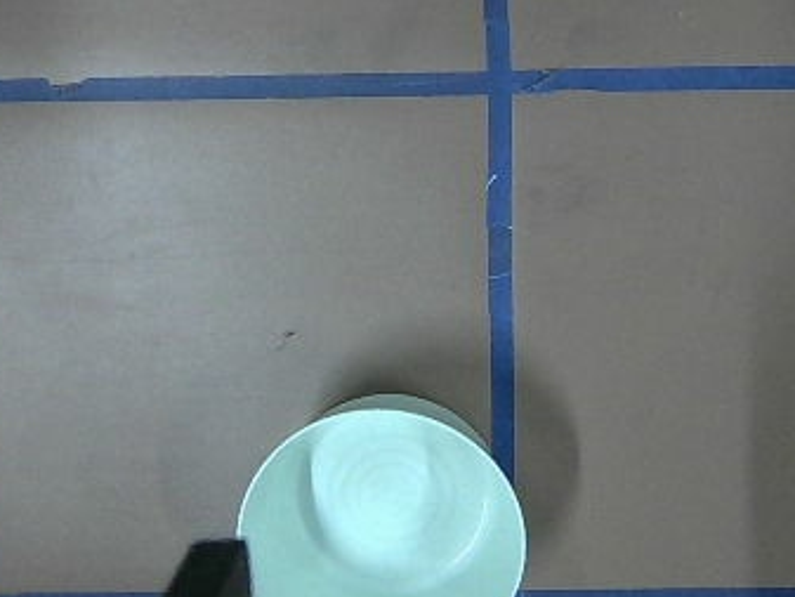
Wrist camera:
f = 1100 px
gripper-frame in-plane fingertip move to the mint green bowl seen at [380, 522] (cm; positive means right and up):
[-6.6, -14.1]
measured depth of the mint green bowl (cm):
49.5
